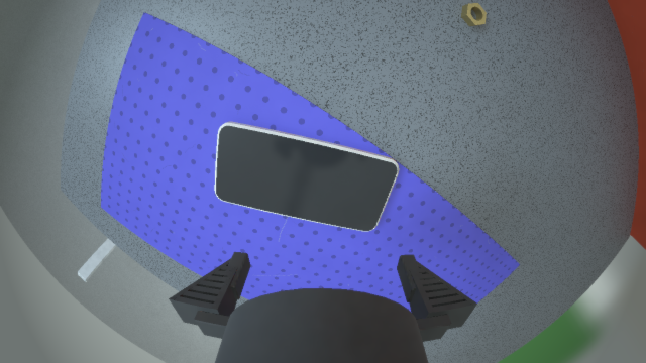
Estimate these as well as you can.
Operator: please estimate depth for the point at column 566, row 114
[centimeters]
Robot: Somewhere near 17.1 centimeters.
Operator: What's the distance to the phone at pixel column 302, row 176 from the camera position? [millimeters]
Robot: 198 millimeters, roughly.
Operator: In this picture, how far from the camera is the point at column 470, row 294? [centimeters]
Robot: It's about 28.9 centimeters away.
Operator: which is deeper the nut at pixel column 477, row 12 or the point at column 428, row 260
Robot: Looks like the point at column 428, row 260.
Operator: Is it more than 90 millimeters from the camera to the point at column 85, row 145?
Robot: Yes
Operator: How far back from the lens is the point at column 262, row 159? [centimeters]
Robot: The point at column 262, row 159 sits about 19.2 centimeters away.
